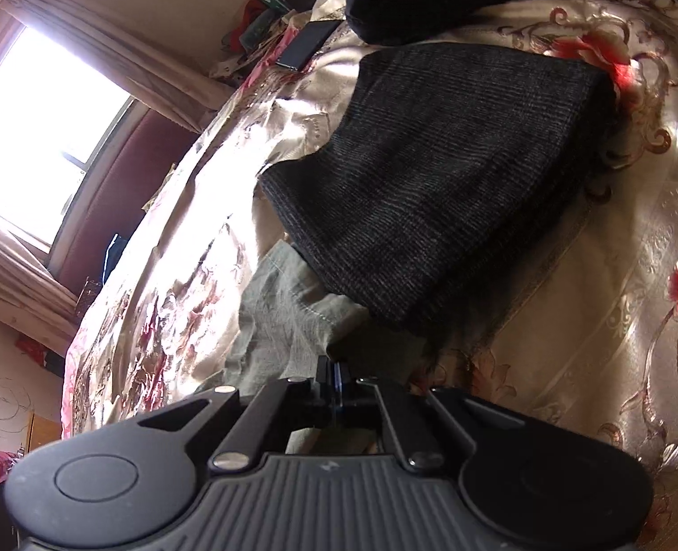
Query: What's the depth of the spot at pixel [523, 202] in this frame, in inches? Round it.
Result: The spot at pixel [523, 202] sits about 6in away.
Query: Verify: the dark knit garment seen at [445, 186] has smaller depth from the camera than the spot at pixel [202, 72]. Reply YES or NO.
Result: YES
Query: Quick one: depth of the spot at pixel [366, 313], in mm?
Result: Estimated at 154mm.
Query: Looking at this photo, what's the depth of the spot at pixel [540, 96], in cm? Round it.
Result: Close to 15cm.
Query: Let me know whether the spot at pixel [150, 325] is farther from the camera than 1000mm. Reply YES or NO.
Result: NO
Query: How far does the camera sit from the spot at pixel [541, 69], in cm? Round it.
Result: The camera is 15cm from the spot at pixel [541, 69].
